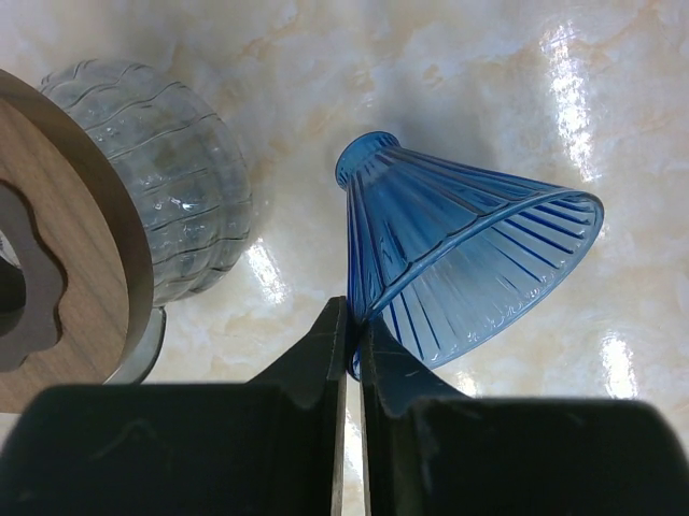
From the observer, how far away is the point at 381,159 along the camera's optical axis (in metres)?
0.147

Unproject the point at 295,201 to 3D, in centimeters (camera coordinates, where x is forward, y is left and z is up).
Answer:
(20.3, 2.6, 2.8)

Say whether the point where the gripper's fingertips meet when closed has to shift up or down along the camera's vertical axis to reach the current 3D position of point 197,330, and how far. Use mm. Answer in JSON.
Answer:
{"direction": "down", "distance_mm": 22}

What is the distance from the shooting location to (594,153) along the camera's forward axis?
179 millimetres

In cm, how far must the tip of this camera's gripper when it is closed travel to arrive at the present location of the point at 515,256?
6.5

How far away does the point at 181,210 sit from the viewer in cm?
15.0

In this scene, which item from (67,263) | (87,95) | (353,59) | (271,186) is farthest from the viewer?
(271,186)

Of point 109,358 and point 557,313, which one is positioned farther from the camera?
point 557,313

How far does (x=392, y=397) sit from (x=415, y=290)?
104 mm

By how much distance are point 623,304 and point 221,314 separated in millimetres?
208

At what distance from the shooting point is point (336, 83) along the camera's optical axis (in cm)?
17.9

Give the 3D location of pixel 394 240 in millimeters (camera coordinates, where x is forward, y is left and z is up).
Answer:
(114, -12, 5)

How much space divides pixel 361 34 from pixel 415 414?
172mm

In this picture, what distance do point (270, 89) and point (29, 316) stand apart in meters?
0.127

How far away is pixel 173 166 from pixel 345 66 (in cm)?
8.2

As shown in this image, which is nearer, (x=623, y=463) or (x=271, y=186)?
(x=623, y=463)

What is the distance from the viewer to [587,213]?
13.1 cm

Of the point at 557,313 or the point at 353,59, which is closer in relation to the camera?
the point at 353,59

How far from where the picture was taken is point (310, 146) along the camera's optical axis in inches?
7.54

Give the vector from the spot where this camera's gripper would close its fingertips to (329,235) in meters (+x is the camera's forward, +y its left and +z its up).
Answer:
(0.059, 0.011, 0.030)

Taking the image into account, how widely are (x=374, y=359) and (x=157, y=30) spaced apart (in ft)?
0.565

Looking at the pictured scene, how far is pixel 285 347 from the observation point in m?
0.238

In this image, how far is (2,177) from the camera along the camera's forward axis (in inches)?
3.69

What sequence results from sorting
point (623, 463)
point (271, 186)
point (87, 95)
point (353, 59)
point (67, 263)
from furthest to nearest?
point (271, 186)
point (353, 59)
point (87, 95)
point (67, 263)
point (623, 463)

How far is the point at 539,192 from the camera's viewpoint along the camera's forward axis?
0.358 ft

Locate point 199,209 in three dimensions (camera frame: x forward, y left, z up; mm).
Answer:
(160, 57, 19)

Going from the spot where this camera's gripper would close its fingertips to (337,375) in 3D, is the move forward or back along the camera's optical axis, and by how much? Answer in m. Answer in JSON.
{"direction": "back", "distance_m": 0.065}
